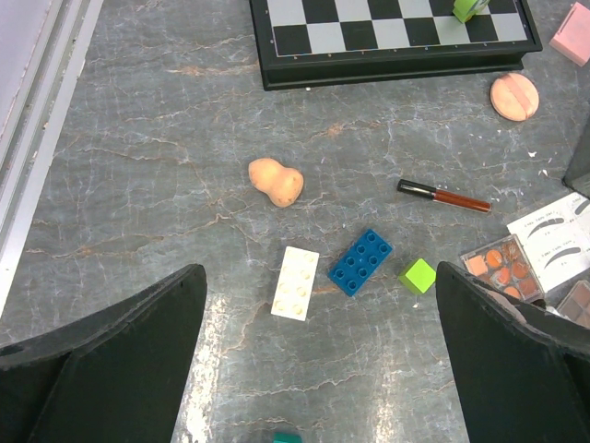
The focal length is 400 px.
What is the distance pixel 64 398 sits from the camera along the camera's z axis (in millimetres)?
69

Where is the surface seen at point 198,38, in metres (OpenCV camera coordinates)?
(-0.104, -0.199, 0.439)

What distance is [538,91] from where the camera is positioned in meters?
0.46

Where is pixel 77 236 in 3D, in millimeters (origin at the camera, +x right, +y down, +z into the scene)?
(-200, 14, 381)

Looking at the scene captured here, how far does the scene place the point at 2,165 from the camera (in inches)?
15.69

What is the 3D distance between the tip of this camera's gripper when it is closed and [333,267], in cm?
23.6

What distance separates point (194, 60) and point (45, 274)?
0.838ft

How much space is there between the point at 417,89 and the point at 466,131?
0.242 ft

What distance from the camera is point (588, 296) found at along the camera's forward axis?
0.40 meters

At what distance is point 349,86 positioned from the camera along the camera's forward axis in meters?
0.44

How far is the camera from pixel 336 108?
16.98 inches

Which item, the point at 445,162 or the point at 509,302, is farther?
the point at 445,162

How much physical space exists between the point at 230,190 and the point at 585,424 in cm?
36.4

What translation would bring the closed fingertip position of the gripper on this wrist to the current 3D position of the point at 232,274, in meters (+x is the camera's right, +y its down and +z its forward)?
(-0.067, 0.031, 0.233)

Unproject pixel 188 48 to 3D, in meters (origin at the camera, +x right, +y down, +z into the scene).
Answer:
(-0.113, -0.186, 0.435)

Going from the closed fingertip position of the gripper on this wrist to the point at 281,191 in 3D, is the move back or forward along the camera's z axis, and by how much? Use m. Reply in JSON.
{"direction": "forward", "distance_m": 0.222}

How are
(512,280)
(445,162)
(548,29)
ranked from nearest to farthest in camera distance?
1. (512,280)
2. (445,162)
3. (548,29)

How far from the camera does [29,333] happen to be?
359 millimetres

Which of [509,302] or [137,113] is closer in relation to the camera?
[509,302]

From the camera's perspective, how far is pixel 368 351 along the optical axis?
373 millimetres

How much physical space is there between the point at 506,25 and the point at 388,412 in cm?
43.1

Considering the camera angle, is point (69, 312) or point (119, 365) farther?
point (69, 312)

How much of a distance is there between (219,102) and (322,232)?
17.3 cm

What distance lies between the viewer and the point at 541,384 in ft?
0.24

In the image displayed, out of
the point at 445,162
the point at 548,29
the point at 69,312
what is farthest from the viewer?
the point at 548,29

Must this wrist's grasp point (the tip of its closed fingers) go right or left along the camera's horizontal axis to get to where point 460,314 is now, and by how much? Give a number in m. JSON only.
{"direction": "right", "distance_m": 0.042}

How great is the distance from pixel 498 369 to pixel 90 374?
0.293 feet
